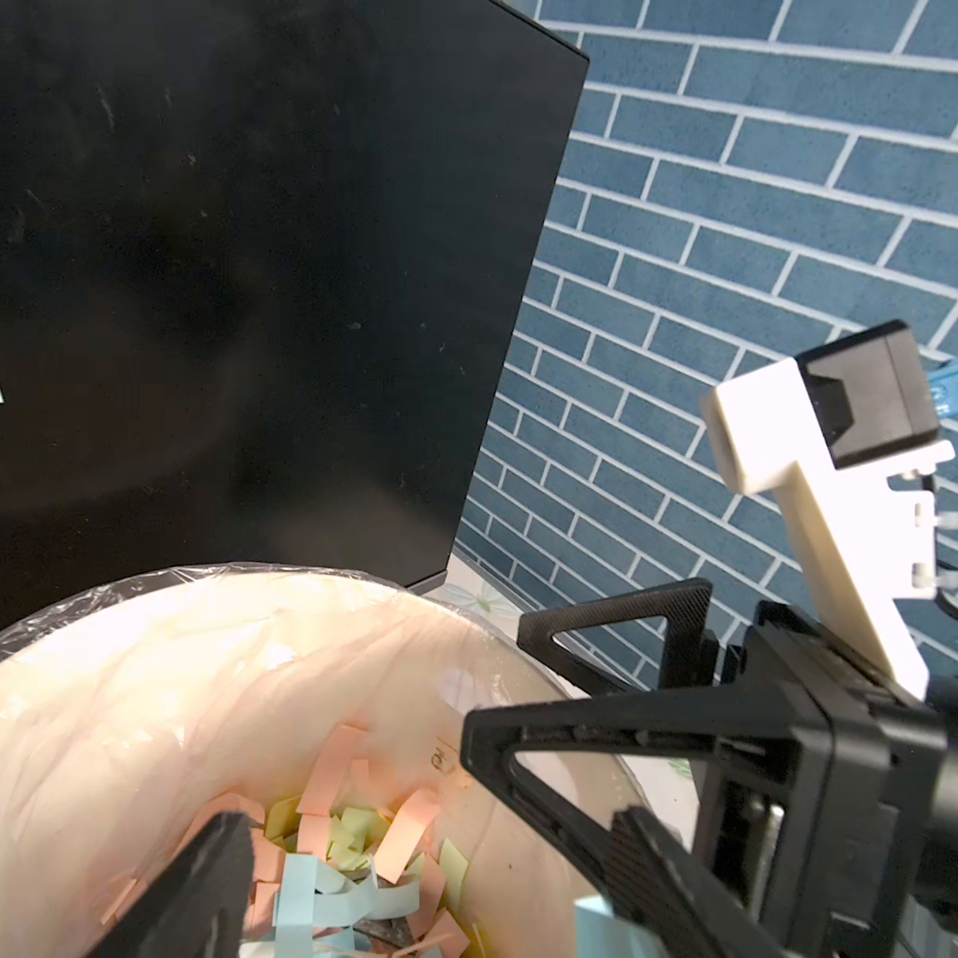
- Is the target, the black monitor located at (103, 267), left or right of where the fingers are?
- Left.
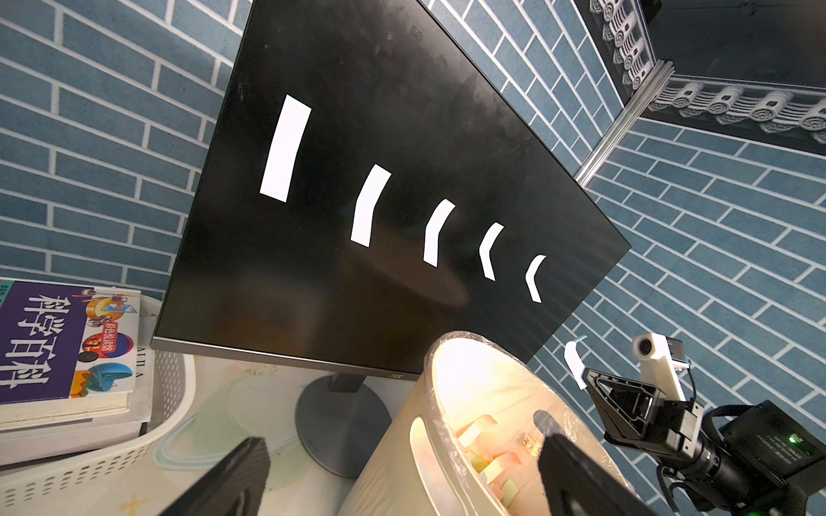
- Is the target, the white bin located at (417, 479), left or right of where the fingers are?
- Right.
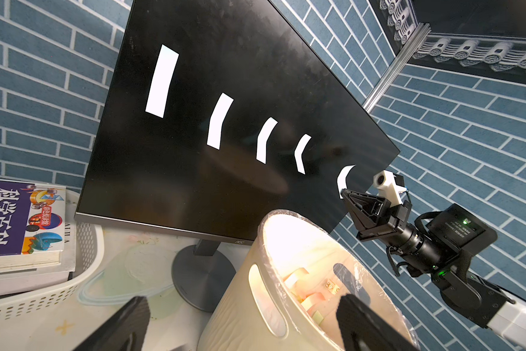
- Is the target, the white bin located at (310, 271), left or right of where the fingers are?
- Right.
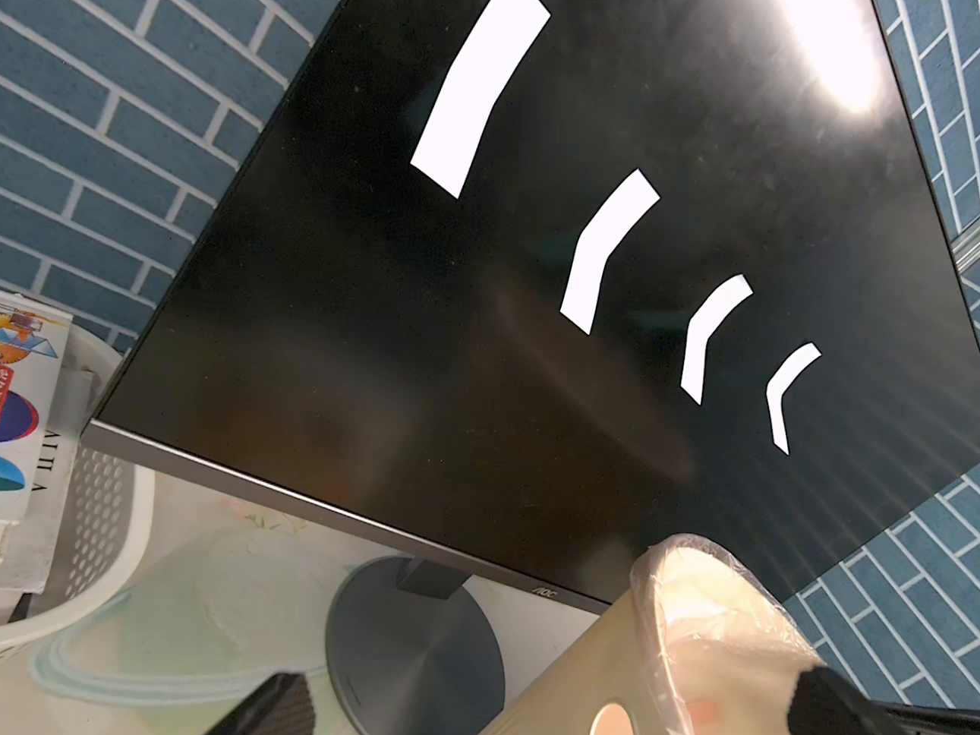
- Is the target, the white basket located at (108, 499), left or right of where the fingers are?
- Left.
